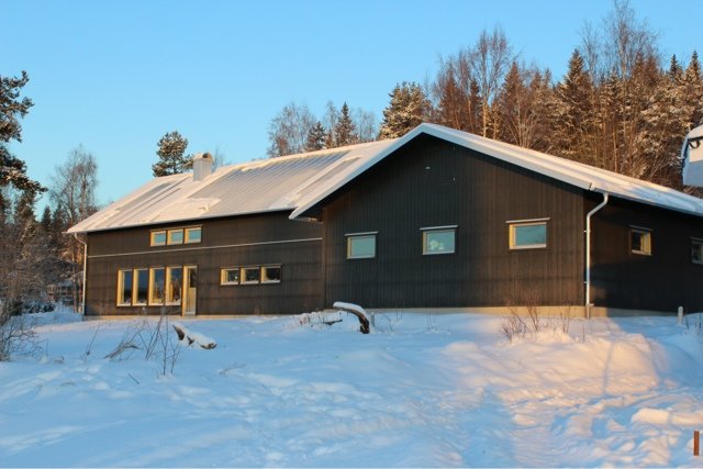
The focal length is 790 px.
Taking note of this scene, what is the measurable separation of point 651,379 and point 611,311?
7.34 meters

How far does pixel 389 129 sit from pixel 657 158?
55.3 ft

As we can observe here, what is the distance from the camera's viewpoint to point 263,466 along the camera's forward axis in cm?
560

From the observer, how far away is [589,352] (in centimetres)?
1199

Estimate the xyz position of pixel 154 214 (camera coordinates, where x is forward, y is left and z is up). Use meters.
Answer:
(28.42, 7.09, 0.71)

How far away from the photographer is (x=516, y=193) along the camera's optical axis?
1919 centimetres

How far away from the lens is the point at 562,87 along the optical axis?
39.8 meters

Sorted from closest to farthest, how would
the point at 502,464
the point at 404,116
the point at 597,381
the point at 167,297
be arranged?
1. the point at 502,464
2. the point at 597,381
3. the point at 167,297
4. the point at 404,116

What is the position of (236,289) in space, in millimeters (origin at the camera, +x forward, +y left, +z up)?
(25578, 3716, -1778)

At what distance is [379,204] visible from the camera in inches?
861

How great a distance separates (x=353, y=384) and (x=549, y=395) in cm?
253

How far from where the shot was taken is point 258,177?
29312mm

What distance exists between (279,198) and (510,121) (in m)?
16.9

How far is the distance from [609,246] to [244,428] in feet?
46.4

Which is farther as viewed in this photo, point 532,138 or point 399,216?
point 532,138

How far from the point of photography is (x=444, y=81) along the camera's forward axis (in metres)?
40.6

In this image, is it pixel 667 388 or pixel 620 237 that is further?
pixel 620 237

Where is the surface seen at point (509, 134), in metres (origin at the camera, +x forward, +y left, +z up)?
(38.66, -7.71, 4.89)

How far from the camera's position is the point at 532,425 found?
25.3 feet

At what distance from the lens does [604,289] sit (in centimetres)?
1841

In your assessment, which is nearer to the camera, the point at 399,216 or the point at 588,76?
the point at 399,216

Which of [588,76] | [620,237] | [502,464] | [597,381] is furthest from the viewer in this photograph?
[588,76]

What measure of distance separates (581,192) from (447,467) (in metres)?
13.5
